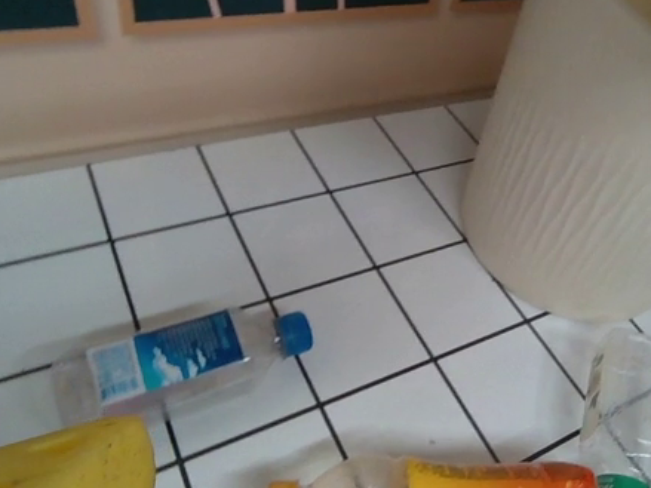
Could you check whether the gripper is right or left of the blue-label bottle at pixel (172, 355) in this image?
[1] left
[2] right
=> [2]
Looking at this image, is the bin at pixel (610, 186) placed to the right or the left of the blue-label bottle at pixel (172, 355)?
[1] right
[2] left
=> [1]
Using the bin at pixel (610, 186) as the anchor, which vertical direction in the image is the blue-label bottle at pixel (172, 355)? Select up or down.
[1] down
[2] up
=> [1]
